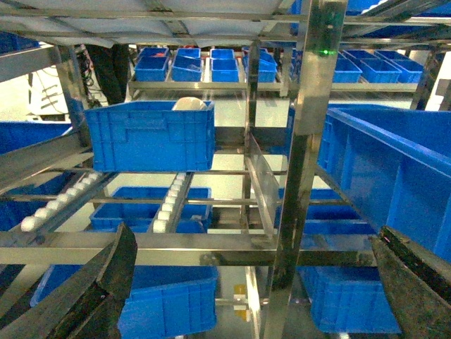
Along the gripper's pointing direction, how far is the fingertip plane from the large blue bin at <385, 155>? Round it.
approximately 0.33 metres
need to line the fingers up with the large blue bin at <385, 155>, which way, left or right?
right
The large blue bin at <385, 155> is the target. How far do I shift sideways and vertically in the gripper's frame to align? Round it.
right: 0.24 metres and down: 0.13 metres
